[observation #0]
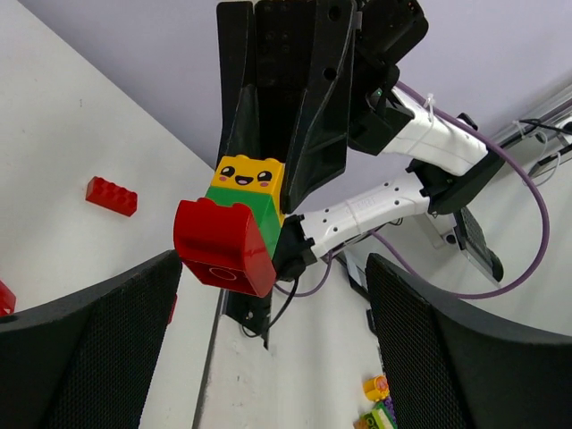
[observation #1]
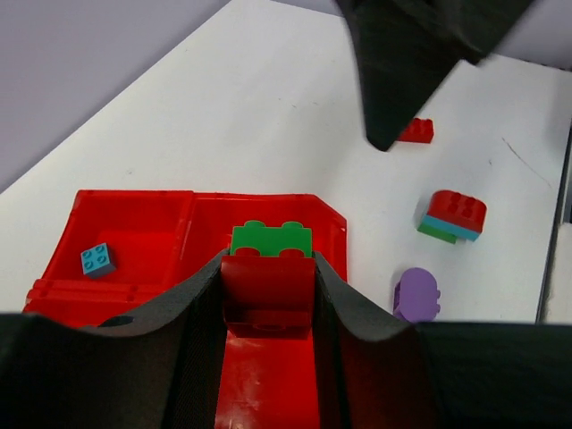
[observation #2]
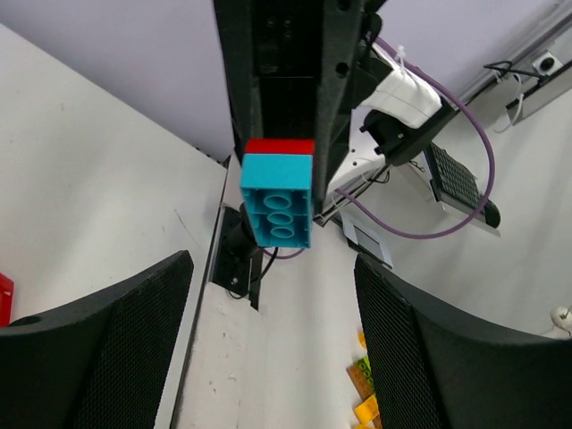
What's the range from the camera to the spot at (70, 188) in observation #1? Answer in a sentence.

The spot at (70, 188) in observation #1 has a depth from the camera of 19.7 inches.

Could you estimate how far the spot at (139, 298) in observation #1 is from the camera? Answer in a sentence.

The spot at (139, 298) in observation #1 sits 12.6 inches from the camera.

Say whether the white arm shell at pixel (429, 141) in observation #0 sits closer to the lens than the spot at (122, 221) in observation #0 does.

yes

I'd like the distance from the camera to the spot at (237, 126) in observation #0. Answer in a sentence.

The spot at (237, 126) in observation #0 lies at roughly 7.6 inches from the camera.

